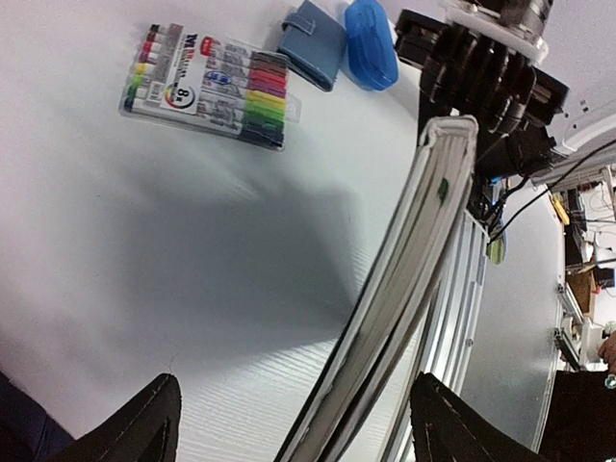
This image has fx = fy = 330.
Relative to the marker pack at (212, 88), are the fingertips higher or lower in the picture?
lower
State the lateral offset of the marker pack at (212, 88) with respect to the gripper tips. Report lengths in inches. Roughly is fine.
3 inches left
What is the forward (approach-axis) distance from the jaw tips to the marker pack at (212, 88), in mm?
216 millimeters
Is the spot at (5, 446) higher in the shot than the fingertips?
no
